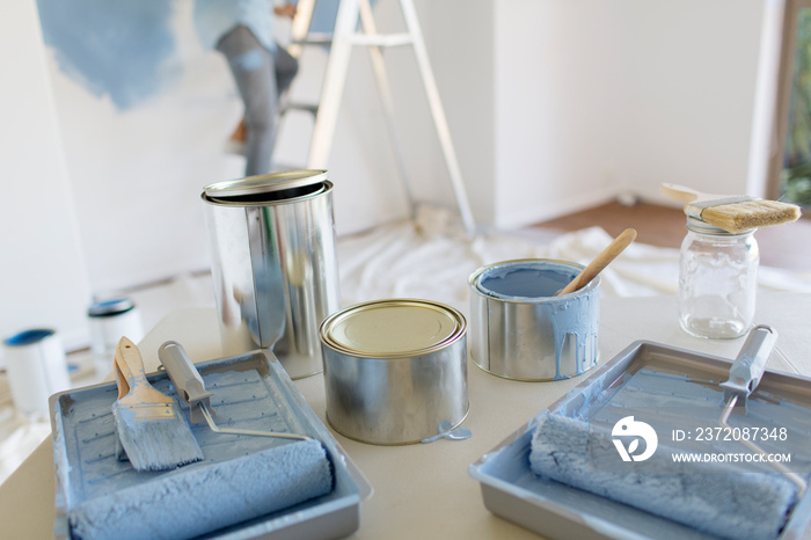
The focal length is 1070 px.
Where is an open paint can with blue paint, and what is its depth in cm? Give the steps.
Position in the image: (533, 320)
Endpoints: (470, 299), (597, 342)
Apparent size = √((597 - 470)² + (342 - 299)²) = 134 px
True size ≈ 15.3 cm
Distance from the camera = focal length · true size / apparent size = 1070 · 15.3 / 134 = 122.2 cm
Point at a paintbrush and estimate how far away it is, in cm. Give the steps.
Position in the image: (731, 209)
Endpoints: (659, 190), (796, 219)
Apparent size = √((796 - 659)² + (219 - 190)²) = 140 px
True size ≈ 15.7 cm
Distance from the camera = focal length · true size / apparent size = 1070 · 15.7 / 140 = 120.0 cm
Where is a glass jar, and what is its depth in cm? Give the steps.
Position in the image: (717, 281)
Endpoints: (716, 227), (717, 337)
Apparent size = √((717 - 716)² + (337 - 227)²) = 110 px
True size ≈ 13.6 cm
Distance from the camera = focal length · true size / apparent size = 1070 · 13.6 / 110 = 132.3 cm
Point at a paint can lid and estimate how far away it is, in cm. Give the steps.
Position in the image: (393, 328)
Endpoints: (321, 333), (466, 323)
Apparent size = √((466 - 321)² + (333 - 323)²) = 145 px
True size ≈ 15.8 cm
Distance from the camera = focal length · true size / apparent size = 1070 · 15.8 / 145 = 116.6 cm
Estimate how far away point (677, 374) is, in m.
1.180
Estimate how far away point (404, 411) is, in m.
1.117
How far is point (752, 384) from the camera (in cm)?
112.5
